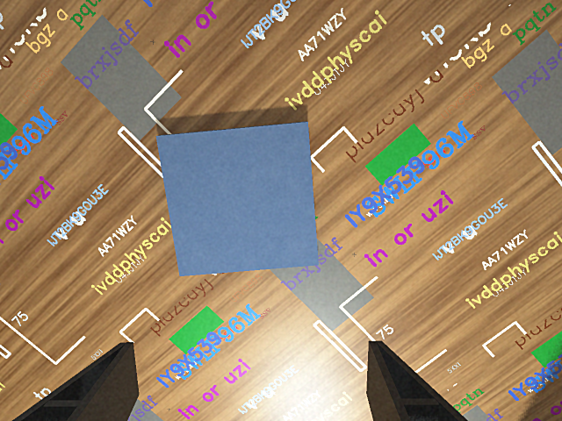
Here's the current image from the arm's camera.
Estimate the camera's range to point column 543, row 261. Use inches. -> 11.4 in.
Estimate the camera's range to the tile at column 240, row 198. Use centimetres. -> 27.2 cm.
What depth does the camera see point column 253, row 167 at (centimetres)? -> 26.6 cm.
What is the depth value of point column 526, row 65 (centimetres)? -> 25.6 cm.
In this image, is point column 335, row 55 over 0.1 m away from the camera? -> Yes.
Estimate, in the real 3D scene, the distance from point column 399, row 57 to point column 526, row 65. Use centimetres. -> 7.9 cm.
